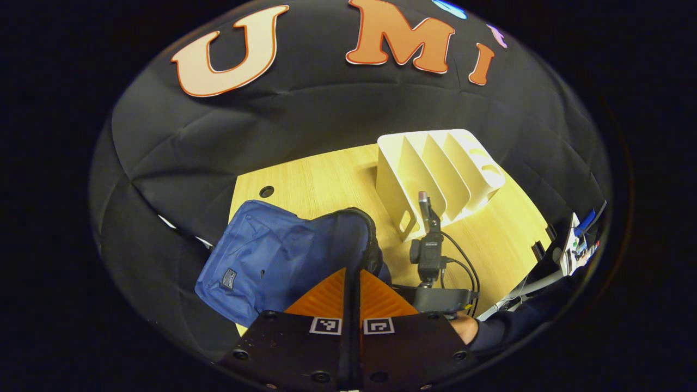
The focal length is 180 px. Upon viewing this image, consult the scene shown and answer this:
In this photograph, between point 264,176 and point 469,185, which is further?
point 264,176

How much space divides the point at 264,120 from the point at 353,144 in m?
0.341

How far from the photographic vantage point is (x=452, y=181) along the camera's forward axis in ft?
1.336

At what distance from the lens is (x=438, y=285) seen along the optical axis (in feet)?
1.148

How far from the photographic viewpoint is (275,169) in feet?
2.039

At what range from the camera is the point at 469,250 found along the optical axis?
1.298 feet

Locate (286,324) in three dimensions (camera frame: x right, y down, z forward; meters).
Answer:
(-0.030, 0.069, 0.061)

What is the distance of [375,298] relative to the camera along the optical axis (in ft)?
0.312

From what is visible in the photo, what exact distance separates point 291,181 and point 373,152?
1.096 ft

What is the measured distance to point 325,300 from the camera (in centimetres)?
9.2

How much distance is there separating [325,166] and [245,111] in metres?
0.354

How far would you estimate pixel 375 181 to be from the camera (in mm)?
570

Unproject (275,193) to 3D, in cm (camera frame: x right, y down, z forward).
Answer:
(-24.8, -2.9, 55.9)

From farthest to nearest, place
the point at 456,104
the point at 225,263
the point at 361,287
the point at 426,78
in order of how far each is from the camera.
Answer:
the point at 456,104 → the point at 426,78 → the point at 225,263 → the point at 361,287

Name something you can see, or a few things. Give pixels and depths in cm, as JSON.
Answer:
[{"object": "blue schoolbag", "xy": [261, 261], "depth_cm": 30.2}, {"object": "wooden table", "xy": [316, 179], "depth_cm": 58.2}]

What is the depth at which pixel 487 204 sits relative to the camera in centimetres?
47.5

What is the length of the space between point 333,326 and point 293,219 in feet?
1.070

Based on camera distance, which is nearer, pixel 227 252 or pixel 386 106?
pixel 227 252
